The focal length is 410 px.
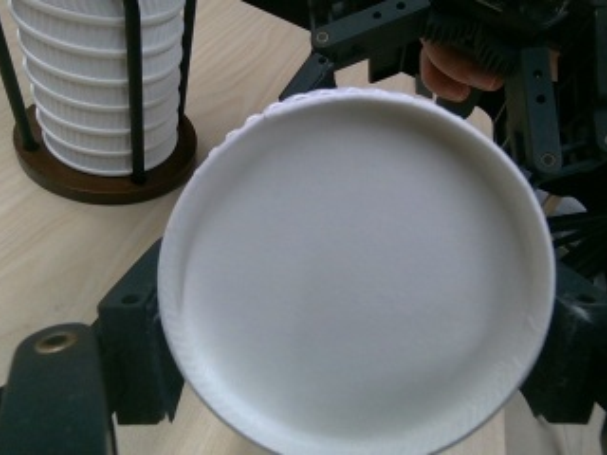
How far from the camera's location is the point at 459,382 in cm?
7.4

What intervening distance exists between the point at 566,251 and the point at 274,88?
50.51 inches

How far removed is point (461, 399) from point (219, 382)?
44 mm

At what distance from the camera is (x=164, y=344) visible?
0.08 metres

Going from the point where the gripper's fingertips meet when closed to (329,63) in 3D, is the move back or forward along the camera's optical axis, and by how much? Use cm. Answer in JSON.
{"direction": "forward", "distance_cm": 5.0}

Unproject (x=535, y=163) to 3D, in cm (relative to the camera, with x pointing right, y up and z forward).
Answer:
(8.1, 2.2, 14.4)

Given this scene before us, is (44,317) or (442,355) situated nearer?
(442,355)

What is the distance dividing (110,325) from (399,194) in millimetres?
55

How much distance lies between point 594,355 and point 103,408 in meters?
0.08

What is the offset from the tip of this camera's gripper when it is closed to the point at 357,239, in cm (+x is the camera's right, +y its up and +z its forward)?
(0.1, 0.5, -4.1)

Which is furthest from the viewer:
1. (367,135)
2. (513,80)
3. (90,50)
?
(90,50)

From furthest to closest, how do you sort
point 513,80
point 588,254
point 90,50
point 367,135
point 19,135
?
point 588,254, point 19,135, point 90,50, point 513,80, point 367,135

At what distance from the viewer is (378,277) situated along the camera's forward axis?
7.4cm

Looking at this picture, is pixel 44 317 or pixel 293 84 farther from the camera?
pixel 44 317

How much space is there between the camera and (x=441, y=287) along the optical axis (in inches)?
2.90

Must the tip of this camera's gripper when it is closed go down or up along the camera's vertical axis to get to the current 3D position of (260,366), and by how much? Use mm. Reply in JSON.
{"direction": "down", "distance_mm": 18}

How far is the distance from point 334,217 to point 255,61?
1.210ft

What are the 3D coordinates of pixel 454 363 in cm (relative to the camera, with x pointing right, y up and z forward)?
(2.7, -2.5, 7.5)

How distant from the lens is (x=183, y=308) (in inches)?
2.92

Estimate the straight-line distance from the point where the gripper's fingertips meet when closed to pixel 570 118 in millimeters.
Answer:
113

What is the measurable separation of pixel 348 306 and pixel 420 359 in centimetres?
1.6

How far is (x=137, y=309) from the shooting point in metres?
0.07

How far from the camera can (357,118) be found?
68 mm

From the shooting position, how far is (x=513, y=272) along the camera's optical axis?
0.237 ft

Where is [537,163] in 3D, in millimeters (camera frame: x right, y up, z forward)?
(82, 22, 144)

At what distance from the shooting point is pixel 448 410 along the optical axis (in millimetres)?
73

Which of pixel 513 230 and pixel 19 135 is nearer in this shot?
pixel 513 230
